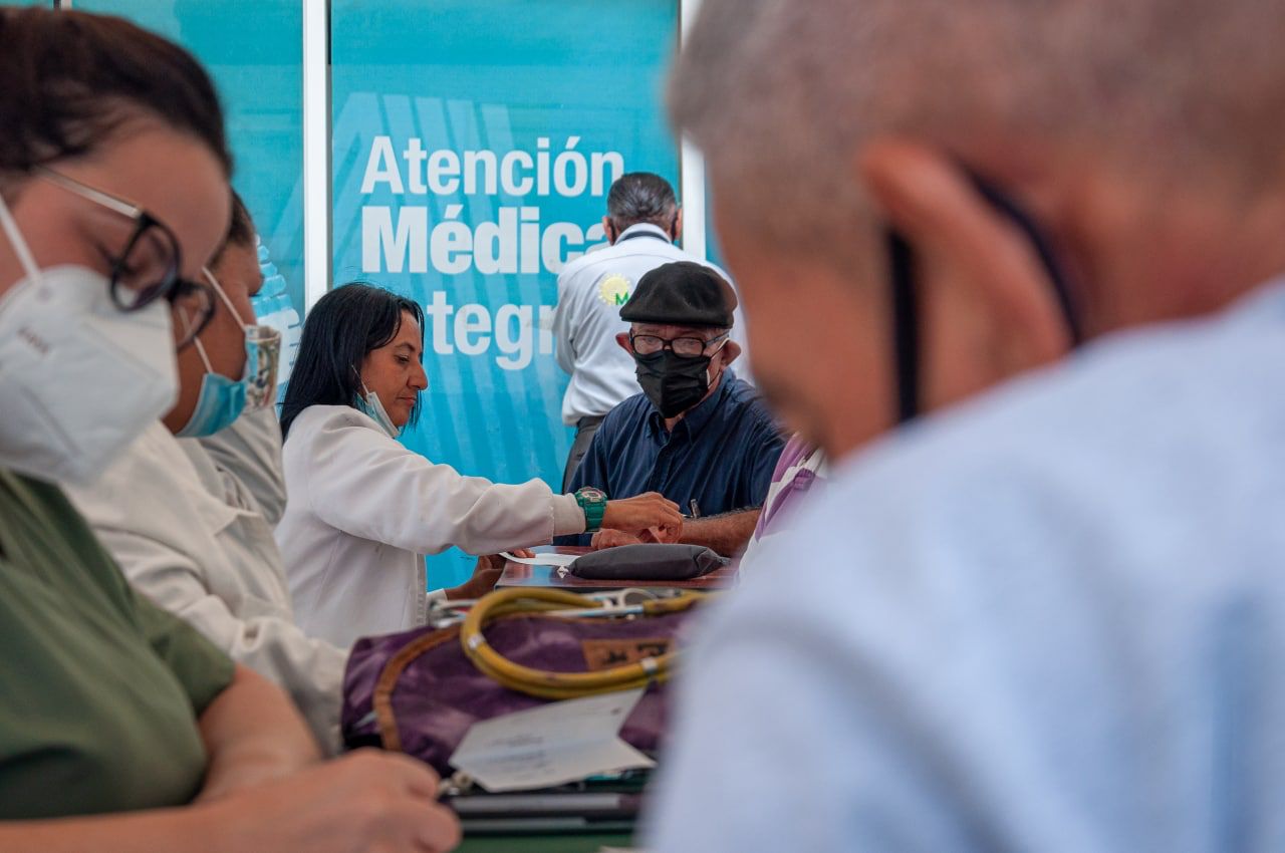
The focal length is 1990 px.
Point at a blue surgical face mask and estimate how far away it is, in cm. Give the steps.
Location: (233, 390)
Edges: (207, 435), (257, 326)
Span in pixels = sqrt((257 - 207)**2 + (435 - 326)**2) = 120 px
Actual span ~ 10.9 cm
Depth = focal length * actual span / span in pixels = 1990 * 10.9 / 120 = 180.8 cm
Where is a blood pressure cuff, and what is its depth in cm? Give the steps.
Location: (648, 563)
Edges: (569, 567), (726, 560)
Span in pixels = sqrt((726 - 569)**2 + (567 - 560)**2) = 157 px
Actual span ~ 19.7 cm
Depth = focal length * actual span / span in pixels = 1990 * 19.7 / 157 = 249.7 cm
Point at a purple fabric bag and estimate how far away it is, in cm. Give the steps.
Location: (460, 695)
Edges: (344, 702), (679, 643)
Span in pixels = sqrt((679 - 344)**2 + (702 - 643)**2) = 340 px
Actual span ~ 24.7 cm
Depth = focal length * actual span / span in pixels = 1990 * 24.7 / 340 = 144.6 cm
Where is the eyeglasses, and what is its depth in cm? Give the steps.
Location: (143, 260)
Edges: (42, 166), (202, 329)
Span in pixels = sqrt((202 - 42)**2 + (329 - 166)**2) = 228 px
Actual span ~ 15.0 cm
Depth = focal length * actual span / span in pixels = 1990 * 15.0 / 228 = 130.9 cm
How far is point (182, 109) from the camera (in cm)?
130.9
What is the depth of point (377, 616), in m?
2.638
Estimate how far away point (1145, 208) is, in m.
0.747
